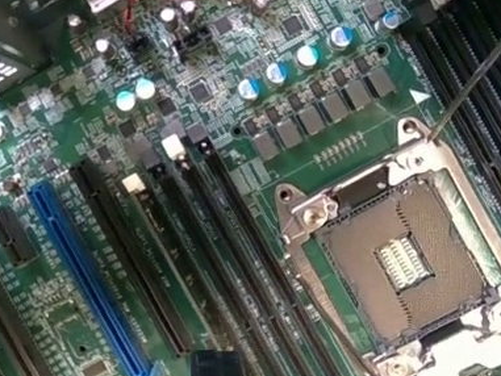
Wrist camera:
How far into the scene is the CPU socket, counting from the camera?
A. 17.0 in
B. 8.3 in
B. 8.3 in
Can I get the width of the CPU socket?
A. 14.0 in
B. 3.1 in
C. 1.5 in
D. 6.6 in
B. 3.1 in
